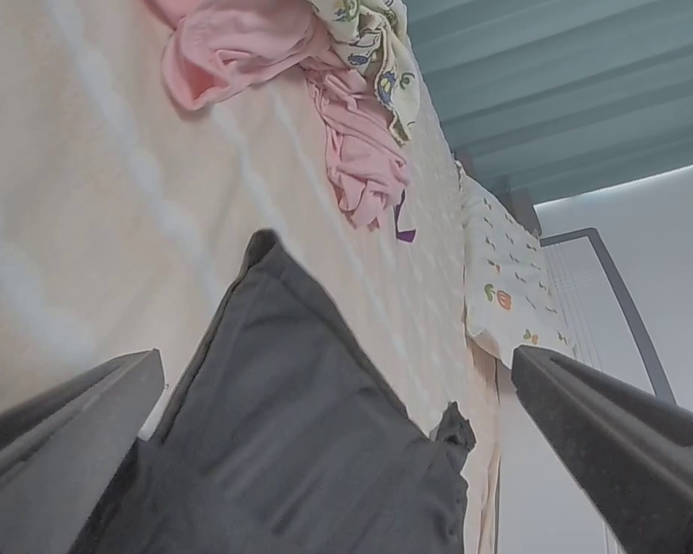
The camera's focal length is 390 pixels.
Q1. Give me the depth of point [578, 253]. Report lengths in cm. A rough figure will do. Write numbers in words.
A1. one hundred twenty-six centimetres

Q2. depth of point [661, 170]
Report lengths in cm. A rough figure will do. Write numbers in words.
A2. one hundred thirty-nine centimetres

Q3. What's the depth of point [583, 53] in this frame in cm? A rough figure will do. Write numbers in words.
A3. one hundred seventeen centimetres

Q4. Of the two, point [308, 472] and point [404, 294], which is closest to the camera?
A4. point [308, 472]

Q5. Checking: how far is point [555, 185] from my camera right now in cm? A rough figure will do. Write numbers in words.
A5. one hundred fifty-nine centimetres

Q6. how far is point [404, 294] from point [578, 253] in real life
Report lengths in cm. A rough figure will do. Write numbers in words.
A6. one hundred six centimetres

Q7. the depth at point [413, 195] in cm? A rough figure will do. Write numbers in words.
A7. sixty-three centimetres

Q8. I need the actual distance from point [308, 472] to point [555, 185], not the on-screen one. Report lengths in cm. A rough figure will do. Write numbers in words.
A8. one hundred seventy-three centimetres

